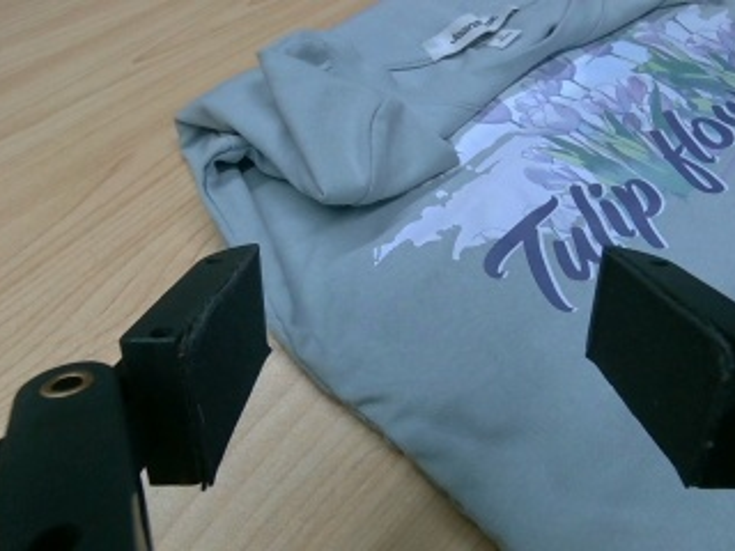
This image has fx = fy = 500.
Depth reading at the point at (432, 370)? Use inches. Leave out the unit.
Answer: 6.3
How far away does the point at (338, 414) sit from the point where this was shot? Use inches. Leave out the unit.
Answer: 6.2
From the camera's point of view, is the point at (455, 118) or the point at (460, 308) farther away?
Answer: point at (455, 118)
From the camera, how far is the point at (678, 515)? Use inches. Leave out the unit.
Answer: 5.3
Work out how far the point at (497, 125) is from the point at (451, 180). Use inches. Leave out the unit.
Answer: 1.6
